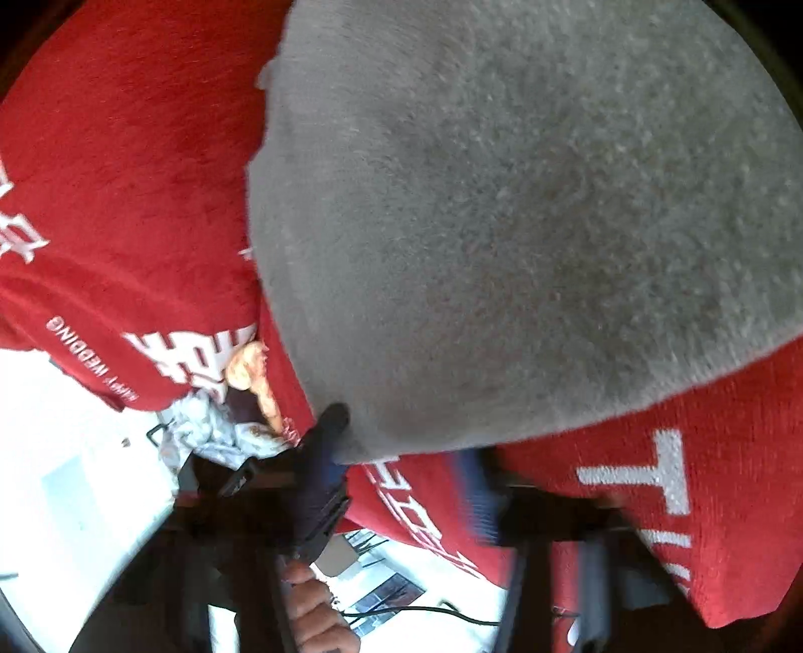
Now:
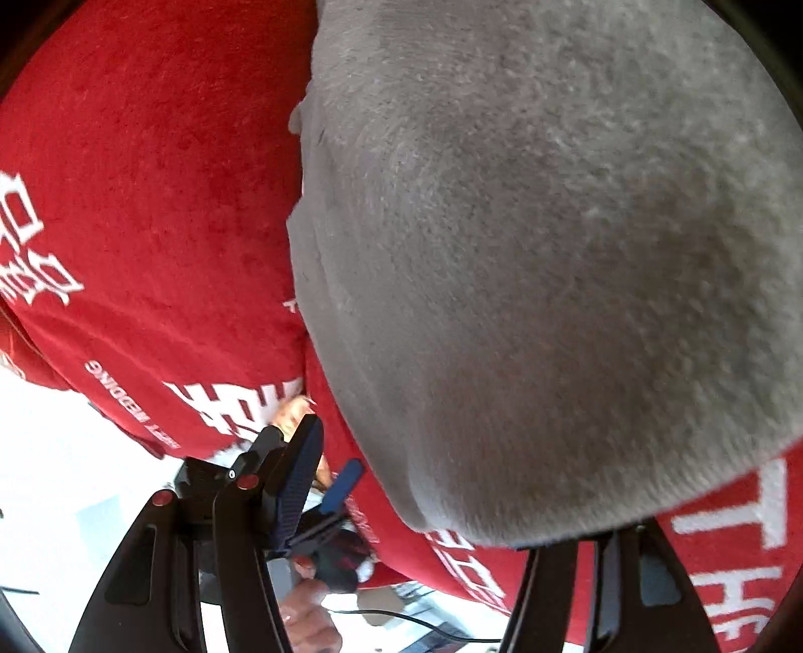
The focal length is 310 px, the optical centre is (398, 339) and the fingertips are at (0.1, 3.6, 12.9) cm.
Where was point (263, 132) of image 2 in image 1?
[233, 88]
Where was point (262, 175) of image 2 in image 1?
[227, 128]
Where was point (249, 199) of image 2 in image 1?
[213, 151]
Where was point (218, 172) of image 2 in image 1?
[186, 126]
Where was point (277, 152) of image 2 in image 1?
[243, 107]
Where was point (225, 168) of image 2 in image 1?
[193, 122]
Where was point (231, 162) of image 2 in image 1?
[199, 116]
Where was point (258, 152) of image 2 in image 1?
[226, 107]
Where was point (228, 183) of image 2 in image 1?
[194, 136]
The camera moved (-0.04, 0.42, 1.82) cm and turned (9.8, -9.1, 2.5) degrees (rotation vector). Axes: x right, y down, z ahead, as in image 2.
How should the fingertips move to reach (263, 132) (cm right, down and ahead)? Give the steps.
Same point in image 1: (233, 88)
Lens distortion: too large to triangulate
Depth ~ 21.4 cm
Right of the camera ~ -12.2 cm
Down from the camera ~ -18.7 cm
From the fingertips = (right, down, depth) - fingertips = (-12.2, -18.7, 21.4) - (0.1, 3.6, 12.9) = (-12.3, -22.3, 8.5) cm
Between the fingers? no
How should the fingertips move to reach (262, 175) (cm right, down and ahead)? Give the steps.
Same point in image 1: (227, 128)
Lens distortion: too large to triangulate
Depth ~ 25.0 cm
Right of the camera ~ -13.3 cm
Down from the camera ~ -16.0 cm
From the fingertips = (right, down, depth) - fingertips = (-13.3, -16.0, 25.0) - (0.1, 3.6, 12.9) = (-13.4, -19.6, 12.1) cm
Between the fingers? no
